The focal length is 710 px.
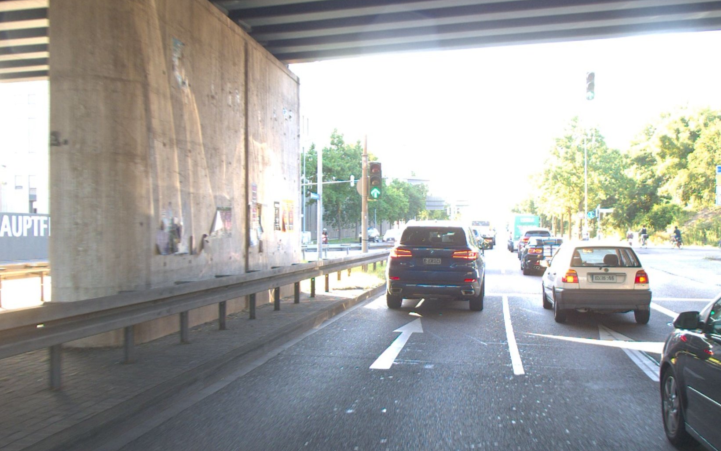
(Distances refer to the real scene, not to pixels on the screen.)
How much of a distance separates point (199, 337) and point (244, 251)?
3.43 metres

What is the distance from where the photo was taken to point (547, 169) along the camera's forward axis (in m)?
68.2

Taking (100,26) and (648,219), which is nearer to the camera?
(100,26)

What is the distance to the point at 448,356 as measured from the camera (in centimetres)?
893

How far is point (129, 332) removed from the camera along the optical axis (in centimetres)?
743

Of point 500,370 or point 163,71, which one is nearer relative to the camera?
point 500,370

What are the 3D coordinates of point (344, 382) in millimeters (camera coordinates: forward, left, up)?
(7394, 168, -1553)

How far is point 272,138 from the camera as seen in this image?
1419 centimetres

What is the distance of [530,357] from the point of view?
8.88 meters

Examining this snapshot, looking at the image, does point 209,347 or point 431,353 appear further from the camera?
point 431,353

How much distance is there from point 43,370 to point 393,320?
21.7ft

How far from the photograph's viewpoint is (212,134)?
36.2ft

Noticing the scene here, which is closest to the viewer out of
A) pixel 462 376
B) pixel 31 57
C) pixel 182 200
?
pixel 462 376

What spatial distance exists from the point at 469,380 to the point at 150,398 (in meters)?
3.30

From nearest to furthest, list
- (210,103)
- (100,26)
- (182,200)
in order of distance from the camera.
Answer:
(100,26) < (182,200) < (210,103)

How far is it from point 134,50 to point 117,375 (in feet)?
12.8

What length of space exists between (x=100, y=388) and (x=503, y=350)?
5.29 m

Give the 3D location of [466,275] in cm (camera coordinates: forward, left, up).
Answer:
(1337, -200, -90)

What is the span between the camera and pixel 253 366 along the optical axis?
322 inches

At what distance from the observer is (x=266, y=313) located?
1204cm

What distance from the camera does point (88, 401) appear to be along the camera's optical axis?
578 centimetres

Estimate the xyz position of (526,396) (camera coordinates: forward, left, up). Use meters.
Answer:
(6.98, -1.65, -1.61)

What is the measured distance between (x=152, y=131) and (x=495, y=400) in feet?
17.3
